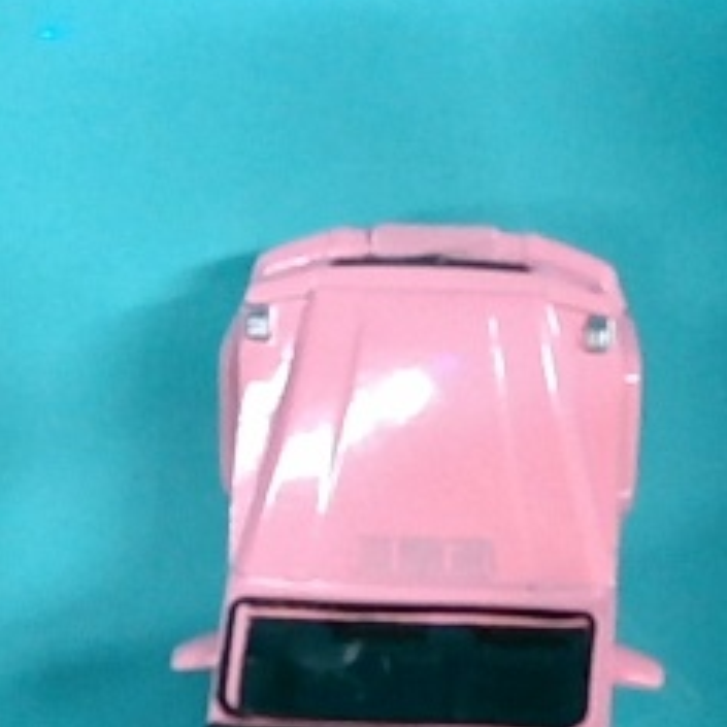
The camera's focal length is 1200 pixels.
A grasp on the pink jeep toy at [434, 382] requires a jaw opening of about 2.0 inches.
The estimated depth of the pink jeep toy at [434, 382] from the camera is 5.8 inches.
